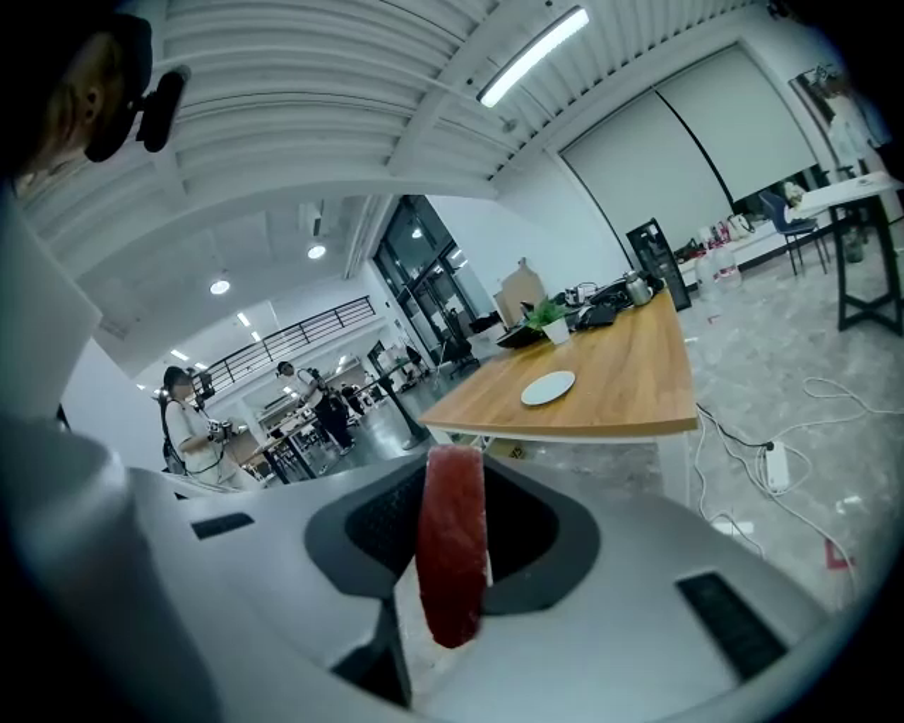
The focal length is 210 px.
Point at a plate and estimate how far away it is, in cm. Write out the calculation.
Pixel: (547, 389)
Edge pixels: (522, 400), (576, 376)
Size in the image = sqrt((576 - 522)^2 + (400 - 376)^2) = 59 px
True size: about 15.5 cm
Depth = focal length * true size / size in the image = 210 * 15.5 / 59 = 55.2 cm
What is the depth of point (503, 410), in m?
0.594
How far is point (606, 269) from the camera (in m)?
2.519
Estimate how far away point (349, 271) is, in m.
6.115
